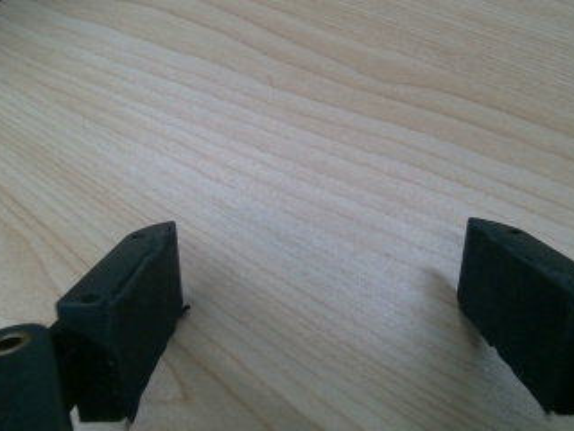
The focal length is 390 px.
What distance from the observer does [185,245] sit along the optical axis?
113 mm

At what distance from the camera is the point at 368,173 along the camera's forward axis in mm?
124

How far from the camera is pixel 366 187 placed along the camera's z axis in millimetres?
122

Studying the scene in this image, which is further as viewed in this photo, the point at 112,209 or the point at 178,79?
the point at 178,79

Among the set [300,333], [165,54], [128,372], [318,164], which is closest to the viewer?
[128,372]

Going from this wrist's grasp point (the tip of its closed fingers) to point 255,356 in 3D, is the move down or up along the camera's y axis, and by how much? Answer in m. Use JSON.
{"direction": "down", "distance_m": 0.029}

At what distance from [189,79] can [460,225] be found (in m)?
0.107

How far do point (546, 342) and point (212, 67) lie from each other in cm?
13.5

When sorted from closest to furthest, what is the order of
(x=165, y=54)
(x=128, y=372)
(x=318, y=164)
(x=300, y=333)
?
(x=128, y=372) < (x=300, y=333) < (x=318, y=164) < (x=165, y=54)

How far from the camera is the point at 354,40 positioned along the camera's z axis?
156 millimetres

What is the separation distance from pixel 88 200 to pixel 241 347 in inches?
2.60

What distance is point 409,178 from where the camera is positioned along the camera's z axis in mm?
123

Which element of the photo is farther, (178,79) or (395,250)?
(178,79)

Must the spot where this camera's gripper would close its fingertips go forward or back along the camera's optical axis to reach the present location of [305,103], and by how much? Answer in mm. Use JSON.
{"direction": "forward", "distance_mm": 27}

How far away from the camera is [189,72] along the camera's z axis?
14.7cm

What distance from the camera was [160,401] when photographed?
9.3cm

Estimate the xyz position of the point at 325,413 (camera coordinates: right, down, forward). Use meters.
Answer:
(0.009, 0.047, 0.091)

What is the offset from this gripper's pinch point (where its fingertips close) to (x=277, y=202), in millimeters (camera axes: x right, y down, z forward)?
(-12, -11, 7)

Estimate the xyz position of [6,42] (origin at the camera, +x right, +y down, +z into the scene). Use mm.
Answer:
(-113, -70, 156)

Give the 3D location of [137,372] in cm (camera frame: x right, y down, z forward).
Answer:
(-2.6, 2.7, 6.7)

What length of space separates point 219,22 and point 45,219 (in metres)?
0.104

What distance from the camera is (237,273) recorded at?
10.8cm

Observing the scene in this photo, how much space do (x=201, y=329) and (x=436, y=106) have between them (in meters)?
0.108

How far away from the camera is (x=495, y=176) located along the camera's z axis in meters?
0.124

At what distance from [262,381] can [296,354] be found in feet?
0.034

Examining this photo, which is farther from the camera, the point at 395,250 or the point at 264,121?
the point at 264,121

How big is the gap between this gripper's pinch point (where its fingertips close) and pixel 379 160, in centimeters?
3.5
